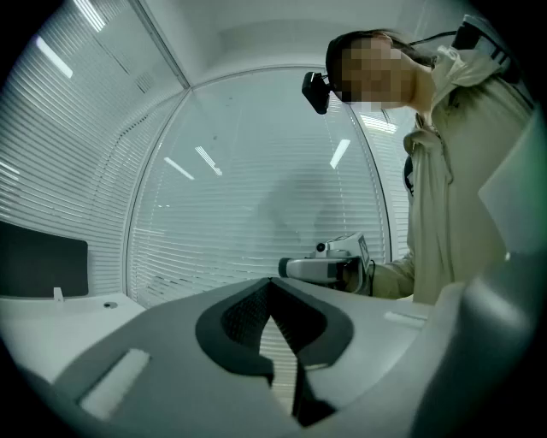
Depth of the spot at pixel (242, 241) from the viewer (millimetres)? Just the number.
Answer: 430
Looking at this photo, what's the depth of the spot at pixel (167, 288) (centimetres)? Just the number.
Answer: 42.1
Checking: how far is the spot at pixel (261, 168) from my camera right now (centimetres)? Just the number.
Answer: 48.3
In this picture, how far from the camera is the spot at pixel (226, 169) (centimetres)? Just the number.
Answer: 49.9
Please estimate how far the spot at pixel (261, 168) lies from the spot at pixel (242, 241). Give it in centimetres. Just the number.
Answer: 28.4
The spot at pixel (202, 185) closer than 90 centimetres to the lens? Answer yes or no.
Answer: yes
